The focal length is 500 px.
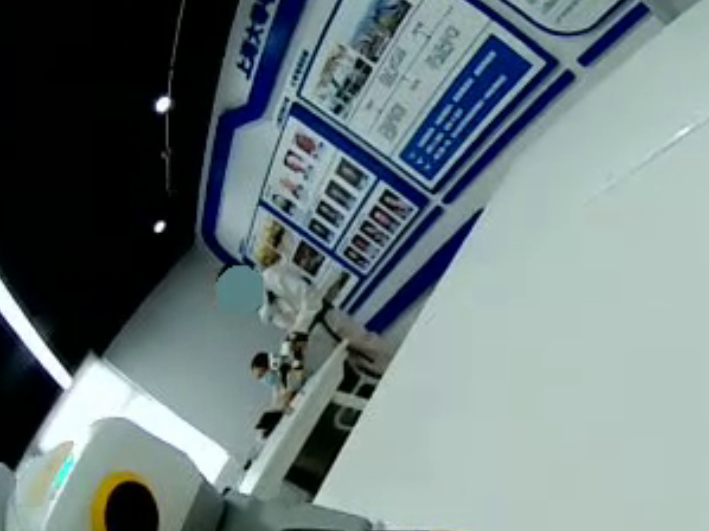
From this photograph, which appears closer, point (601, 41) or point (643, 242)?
point (643, 242)

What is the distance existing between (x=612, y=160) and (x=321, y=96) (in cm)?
259.8

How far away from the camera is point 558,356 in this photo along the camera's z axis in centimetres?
28.6

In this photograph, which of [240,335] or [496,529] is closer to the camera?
[496,529]

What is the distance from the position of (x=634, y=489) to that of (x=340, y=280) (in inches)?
154.64

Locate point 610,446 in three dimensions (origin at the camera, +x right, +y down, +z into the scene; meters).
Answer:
(0.107, 0.076, 0.182)

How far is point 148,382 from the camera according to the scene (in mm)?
4191

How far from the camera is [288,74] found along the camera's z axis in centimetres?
286.2

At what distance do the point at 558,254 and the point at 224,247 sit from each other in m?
4.50

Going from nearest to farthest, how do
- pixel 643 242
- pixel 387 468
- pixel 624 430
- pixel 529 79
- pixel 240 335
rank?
pixel 624 430 < pixel 643 242 < pixel 387 468 < pixel 529 79 < pixel 240 335

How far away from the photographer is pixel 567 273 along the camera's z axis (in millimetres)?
366

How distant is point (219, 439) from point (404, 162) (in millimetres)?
2827

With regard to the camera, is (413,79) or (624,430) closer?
(624,430)

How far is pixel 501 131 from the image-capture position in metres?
2.42

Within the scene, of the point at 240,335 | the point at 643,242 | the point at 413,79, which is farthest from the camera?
the point at 240,335

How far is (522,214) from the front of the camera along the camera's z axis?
0.66 meters

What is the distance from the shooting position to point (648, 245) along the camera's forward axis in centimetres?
27.3

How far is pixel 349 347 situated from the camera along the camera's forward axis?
7.759 feet

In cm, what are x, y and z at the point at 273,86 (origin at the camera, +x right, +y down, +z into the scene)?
(-54.3, -111.8, 298.3)

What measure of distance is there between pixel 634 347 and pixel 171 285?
4.87m

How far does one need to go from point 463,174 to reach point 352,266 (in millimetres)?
1374

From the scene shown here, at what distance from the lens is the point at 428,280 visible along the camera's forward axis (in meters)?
3.53

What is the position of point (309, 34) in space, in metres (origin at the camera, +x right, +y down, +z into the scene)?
(-0.311, -1.282, 2.583)
